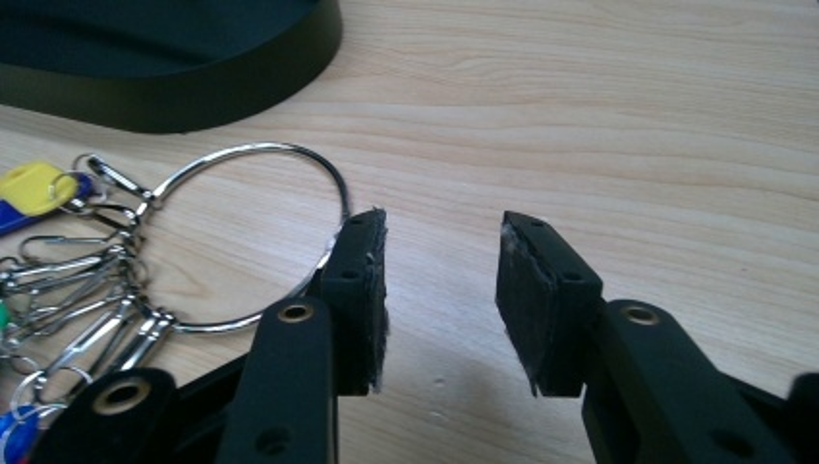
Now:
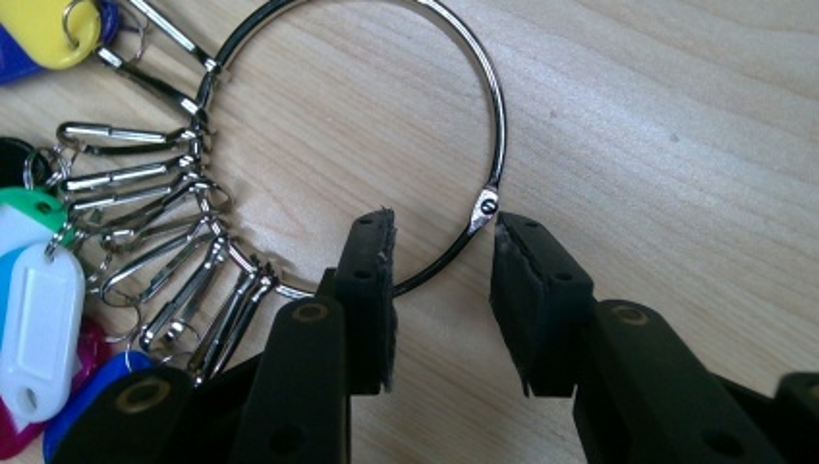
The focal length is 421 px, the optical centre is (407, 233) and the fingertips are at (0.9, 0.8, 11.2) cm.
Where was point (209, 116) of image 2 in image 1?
[142, 225]
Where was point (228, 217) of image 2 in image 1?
[143, 287]
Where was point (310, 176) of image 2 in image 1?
[212, 254]
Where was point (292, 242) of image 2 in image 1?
[193, 299]
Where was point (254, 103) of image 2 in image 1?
[176, 218]
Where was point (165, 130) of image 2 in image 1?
[106, 236]
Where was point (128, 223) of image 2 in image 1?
[55, 301]
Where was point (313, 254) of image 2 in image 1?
[211, 304]
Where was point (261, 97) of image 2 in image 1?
[182, 214]
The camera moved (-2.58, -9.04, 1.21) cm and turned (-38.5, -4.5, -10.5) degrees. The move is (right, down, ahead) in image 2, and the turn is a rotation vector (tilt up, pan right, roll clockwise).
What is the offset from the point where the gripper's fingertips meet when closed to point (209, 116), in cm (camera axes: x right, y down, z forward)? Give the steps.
Match in image 1: (142, 225)
Lens distortion: small
With the camera's turn undone = (142, 225) rotated by (38.5, 4.5, 10.5) degrees = (145, -172)
Parallax in y = -172 - 116 = -288 px
Pixels from centre = -172 - 233 = -405 px
Depth = (focal length · move down - pixels from centre · move ahead) / parallax = (421 · (-9.04) - (-405) · 1.21) / (-288) = (-3805.84 - (-490.05)) / (-288) = -3315.79 / (-288) = 11.5 cm
Right of the camera = (x - centre x) · depth / focal length = (209 - 407) · 11.5 / 421 = -5.4 cm
Down from the camera = (y - centre y) · depth / focal length = (116 - 233) · 11.5 / 421 = -3.2 cm
Offset = (right, down, depth) - fingertips = (-5.4, -3.2, 11.5) - (0.9, 0.8, 11.2) = (-6.3, -4.0, 0.3) cm
Between the fingers? no
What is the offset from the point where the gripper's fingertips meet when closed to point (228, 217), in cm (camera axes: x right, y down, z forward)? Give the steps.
Match in image 1: (143, 287)
Lens distortion: small
With the camera's turn undone = (143, 287) rotated by (38.5, 4.5, 10.5) degrees = (164, -74)
Parallax in y = -74 - 217 = -291 px
Pixels from centre = -74 - 233 = -307 px
Depth = (focal length · move down - pixels from centre · move ahead) / parallax = (421 · (-9.04) - (-307) · 1.21) / (-291) = (-3805.84 - (-371.47)) / (-291) = -3434.37 / (-291) = 11.8 cm
Right of the camera = (x - centre x) · depth / focal length = (228 - 407) · 11.8 / 421 = -5.0 cm
Down from the camera = (y - centre y) · depth / focal length = (217 - 233) · 11.8 / 421 = -0.4 cm
Offset = (right, down, depth) - fingertips = (-5.0, -0.4, 11.8) - (0.9, 0.8, 11.2) = (-5.9, -1.2, 0.6) cm
Between the fingers? no
